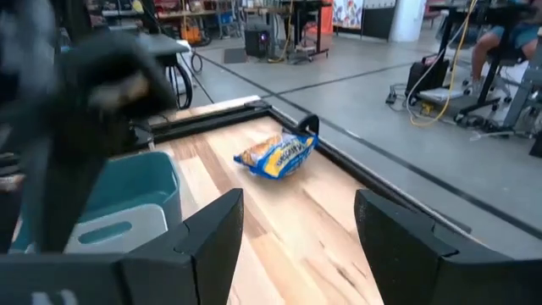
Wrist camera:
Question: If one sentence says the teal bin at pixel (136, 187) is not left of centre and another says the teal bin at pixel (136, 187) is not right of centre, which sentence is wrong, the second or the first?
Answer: The first

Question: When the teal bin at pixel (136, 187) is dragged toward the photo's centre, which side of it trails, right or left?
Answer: Left

